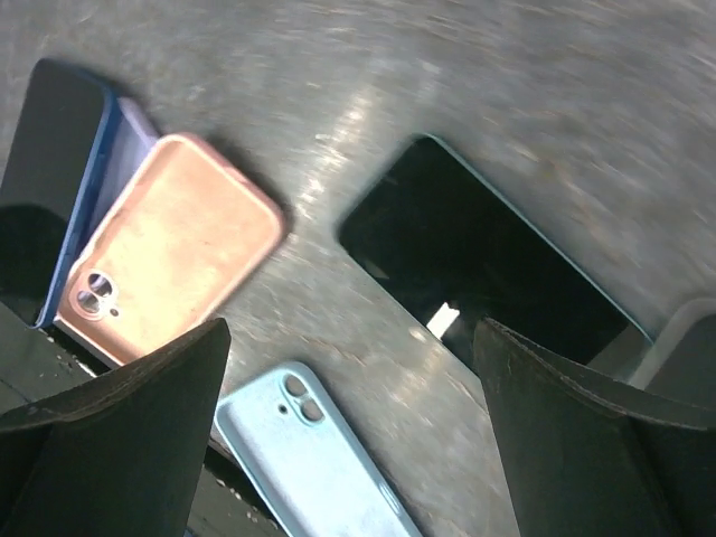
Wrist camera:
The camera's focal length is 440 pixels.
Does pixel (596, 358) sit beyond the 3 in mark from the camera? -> yes
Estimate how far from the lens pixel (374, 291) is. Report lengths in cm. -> 23.0
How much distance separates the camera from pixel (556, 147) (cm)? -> 19.0
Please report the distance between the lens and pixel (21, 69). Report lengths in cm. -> 26.3
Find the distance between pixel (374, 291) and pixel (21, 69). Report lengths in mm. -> 253
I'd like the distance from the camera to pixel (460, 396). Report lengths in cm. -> 23.0
